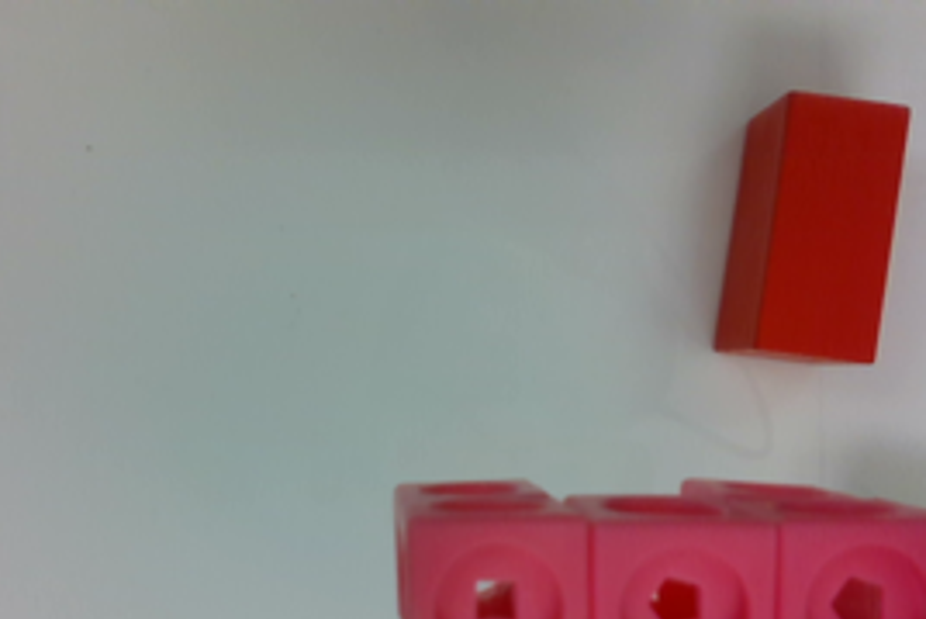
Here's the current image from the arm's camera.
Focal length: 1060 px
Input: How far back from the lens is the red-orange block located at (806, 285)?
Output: It's 24.5 cm away.
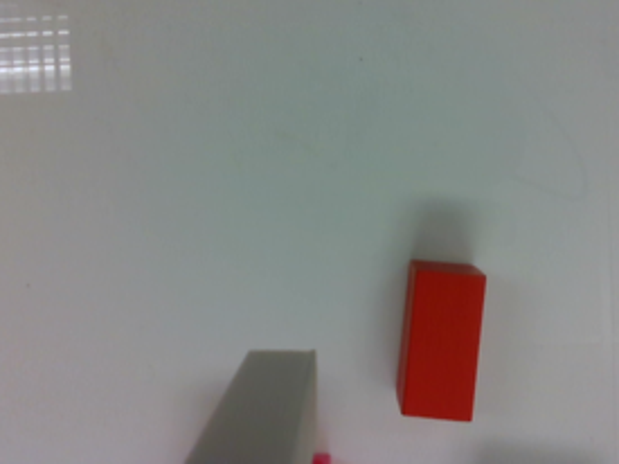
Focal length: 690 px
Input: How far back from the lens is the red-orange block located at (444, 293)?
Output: It's 27.5 cm away.
